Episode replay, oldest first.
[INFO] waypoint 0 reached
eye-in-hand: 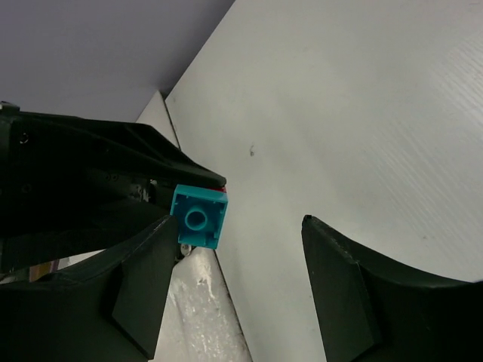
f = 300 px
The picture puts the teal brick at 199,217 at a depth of 178 mm.
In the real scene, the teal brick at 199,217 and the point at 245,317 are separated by 281 mm, point to point.
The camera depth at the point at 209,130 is 529 mm.
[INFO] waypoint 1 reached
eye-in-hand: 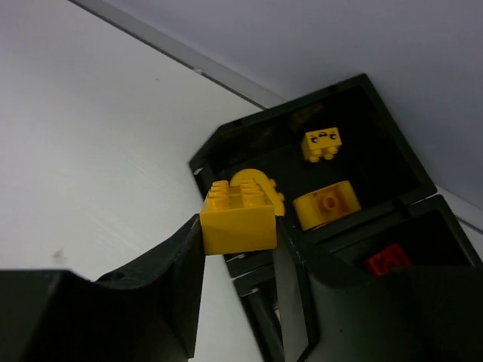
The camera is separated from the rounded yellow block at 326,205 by 283 mm.
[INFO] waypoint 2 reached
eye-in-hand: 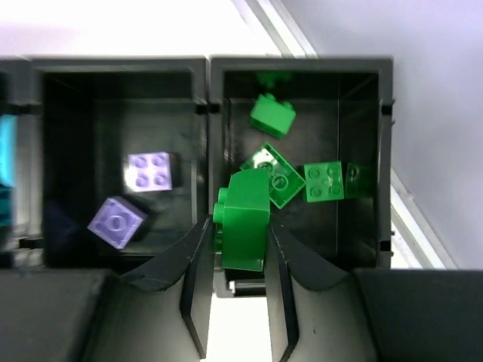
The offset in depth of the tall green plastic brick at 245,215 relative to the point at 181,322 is 56 mm.
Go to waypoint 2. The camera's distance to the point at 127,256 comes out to 260 mm.
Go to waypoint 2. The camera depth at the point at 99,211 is 246 mm.
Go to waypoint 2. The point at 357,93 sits 217 mm from the camera.
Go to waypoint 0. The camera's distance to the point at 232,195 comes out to 459 mm.
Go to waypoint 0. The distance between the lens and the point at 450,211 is 262 mm.
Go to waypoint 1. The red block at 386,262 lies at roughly 267 mm from the camera.
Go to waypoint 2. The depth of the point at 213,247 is 131 mm.
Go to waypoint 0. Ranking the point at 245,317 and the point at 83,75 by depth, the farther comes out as the point at 83,75.
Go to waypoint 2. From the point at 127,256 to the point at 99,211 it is 47 mm.
